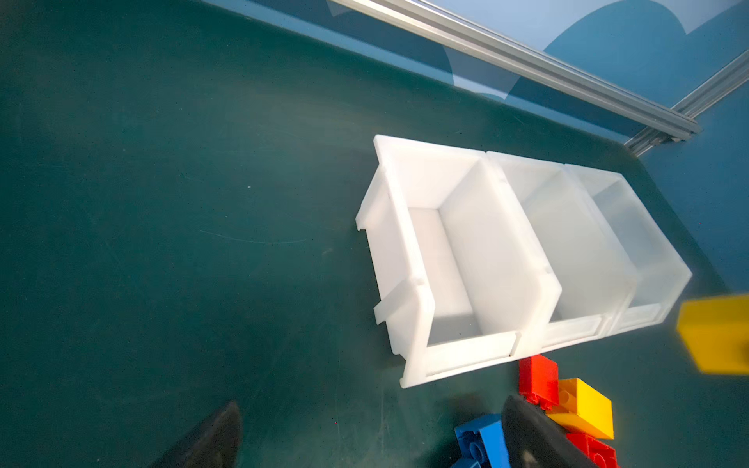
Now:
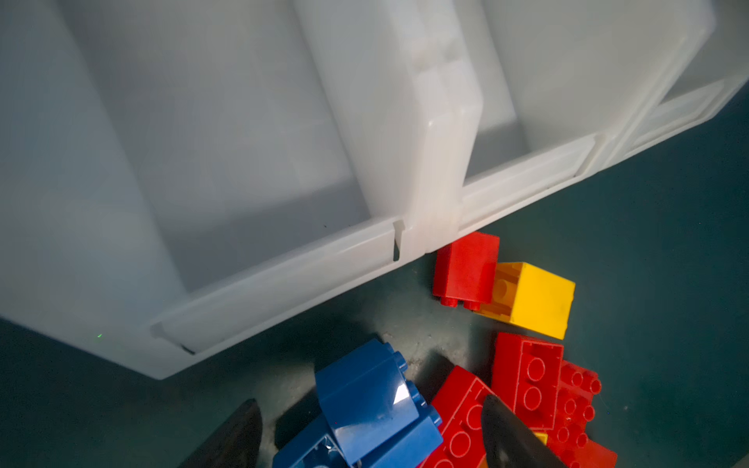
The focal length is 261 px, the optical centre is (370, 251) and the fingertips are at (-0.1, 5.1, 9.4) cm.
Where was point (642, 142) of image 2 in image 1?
[626, 326]
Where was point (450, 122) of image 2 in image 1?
[550, 294]
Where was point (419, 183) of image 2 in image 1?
[535, 315]
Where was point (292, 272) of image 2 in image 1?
[472, 345]
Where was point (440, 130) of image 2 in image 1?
[546, 297]
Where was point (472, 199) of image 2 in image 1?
[549, 331]
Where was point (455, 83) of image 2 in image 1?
[551, 281]
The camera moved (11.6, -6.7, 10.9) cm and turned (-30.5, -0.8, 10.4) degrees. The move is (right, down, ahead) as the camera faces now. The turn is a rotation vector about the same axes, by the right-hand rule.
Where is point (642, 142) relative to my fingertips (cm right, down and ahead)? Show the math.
Same point in image 1: (626, 326)
Lens distortion: small, but non-square pixels can throw off triangulation
Estimated depth ≈ 15.0 cm
Right of the camera ≈ 15.6 cm
Down from the camera ≈ -5.9 cm
From the fingertips = (right, down, depth) - fingertips = (15.6, -5.9, 15.0) - (-0.1, 5.1, 9.4) = (15.7, -11.0, 5.6) cm
Would closing now pinch that exact spot? no
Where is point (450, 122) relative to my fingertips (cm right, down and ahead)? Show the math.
Same point in image 1: (550, 294)
Lens distortion: small
Without the rotation = (550, 294) rotated by (30.5, 0.8, -10.4) degrees = (565, 112)
Parallax in x = 565 - 450 = 115 px
Pixels from centre = 565 - 370 = 195 px
Depth = (focal length × move right - pixels from centre × move ahead) / parallax = (261 × 11.6 - 195 × 10.9) / 115 = (3027.6 - 2125.5) / 115 = 902.1 / 115 = 7.8 cm
Right of the camera ≈ 2.4 cm
Down from the camera ≈ -3.6 cm
From the fingertips = (right, down, depth) - fingertips = (2.4, -3.6, 7.8) - (-0.1, 5.1, 9.4) = (2.5, -8.7, -1.6) cm
Would closing now pinch that exact spot? no
